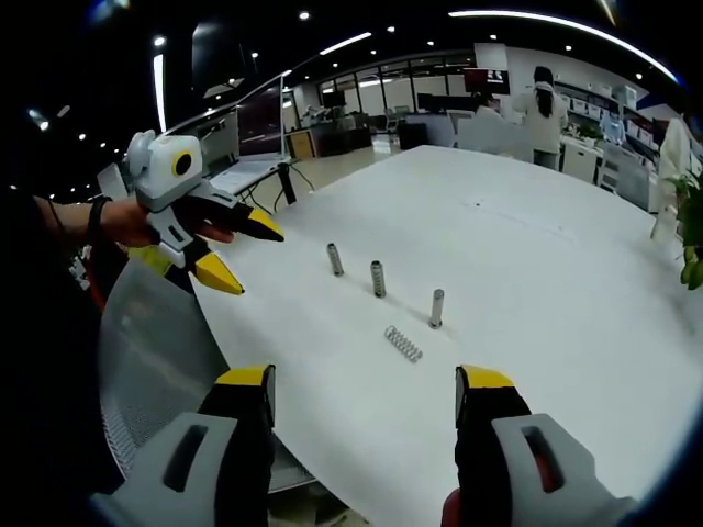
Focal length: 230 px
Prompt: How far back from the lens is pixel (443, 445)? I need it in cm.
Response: 16.5cm.

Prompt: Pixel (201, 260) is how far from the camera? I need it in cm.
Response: 16.9cm.

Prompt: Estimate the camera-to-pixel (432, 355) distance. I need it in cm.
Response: 24.6cm.

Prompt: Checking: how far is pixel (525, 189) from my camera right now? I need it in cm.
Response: 54.8cm.

